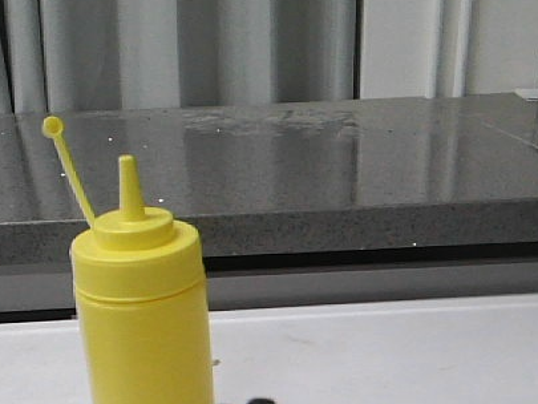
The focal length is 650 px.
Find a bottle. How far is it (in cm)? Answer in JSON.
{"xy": [137, 269], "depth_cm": 26.9}
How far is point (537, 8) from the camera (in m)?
1.079
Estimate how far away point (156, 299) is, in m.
0.272
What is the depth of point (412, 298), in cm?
59.3
